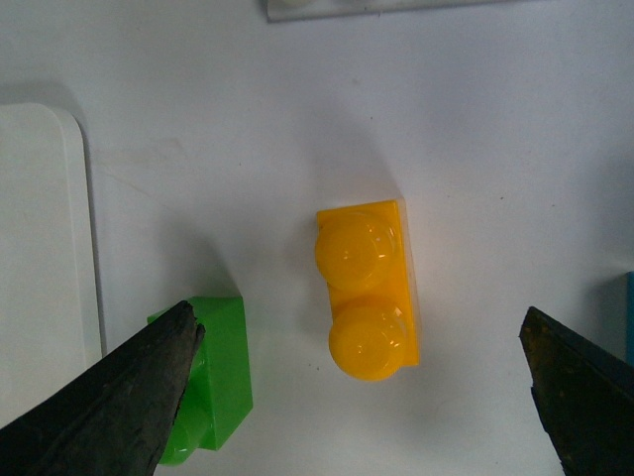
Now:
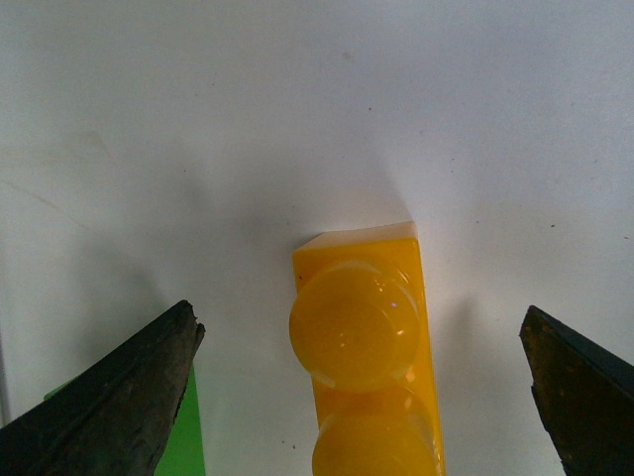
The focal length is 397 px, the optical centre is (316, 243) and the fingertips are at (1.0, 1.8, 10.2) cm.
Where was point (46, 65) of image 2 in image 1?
[142, 90]
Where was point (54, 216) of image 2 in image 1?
[145, 200]
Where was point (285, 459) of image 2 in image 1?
[311, 379]
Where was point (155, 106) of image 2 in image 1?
[219, 119]
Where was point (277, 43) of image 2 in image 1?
[306, 74]
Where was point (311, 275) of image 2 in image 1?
[329, 225]
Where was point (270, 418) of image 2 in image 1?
[300, 347]
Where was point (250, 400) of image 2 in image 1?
[285, 333]
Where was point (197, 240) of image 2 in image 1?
[248, 214]
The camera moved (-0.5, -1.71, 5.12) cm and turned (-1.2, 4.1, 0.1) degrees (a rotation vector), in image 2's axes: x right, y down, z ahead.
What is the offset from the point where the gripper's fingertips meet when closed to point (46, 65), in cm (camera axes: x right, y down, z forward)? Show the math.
Match in image 1: (142, 90)
Lens distortion: small
Corrected for the turn = (142, 90) rotated by (1.2, -4.1, -0.1) degrees = (105, 75)
Shift in x = 105 - 46 = 59 px
Pixels from centre = 105 - 316 = -211 px
Depth = (focal length * move right - pixels from centre * move ahead) / shift = (397 * (-0.5) - (-211) * 5.12) / 59 = (-198.5 - (-1080.32)) / 59 = 881.82 / 59 = 14.9 cm
Right of the camera ≈ -10.3 cm
Down from the camera ≈ -6.8 cm
Offset = (right, down, depth) - fingertips = (-10.3, -6.8, 14.9) - (1.0, 1.8, 10.2) = (-11.3, -8.6, 4.7) cm
If I closed now, would that point be between the fingertips? no
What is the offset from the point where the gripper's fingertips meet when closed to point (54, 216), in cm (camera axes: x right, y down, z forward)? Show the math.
Match in image 1: (145, 200)
Lens distortion: small
Corrected for the turn = (145, 200) rotated by (1.2, -4.1, -0.1) degrees = (110, 190)
Shift in x = 110 - 54 = 56 px
Pixels from centre = 110 - 316 = -206 px
Depth = (focal length * move right - pixels from centre * move ahead) / shift = (397 * (-0.5) - (-206) * 5.12) / 56 = (-198.5 - (-1054.72)) / 56 = 856.22 / 56 = 15.3 cm
Right of the camera = (x - centre x) * depth / focal length = (54 - 316) * 15.3 / 397 = -10.1 cm
Down from the camera = (y - centre y) * depth / focal length = (216 - 243) * 15.3 / 397 = -1.0 cm
Offset = (right, down, depth) - fingertips = (-10.1, -1.0, 15.3) - (1.0, 1.8, 10.2) = (-11.1, -2.8, 5.1) cm
If I closed now, would that point be between the fingertips? no
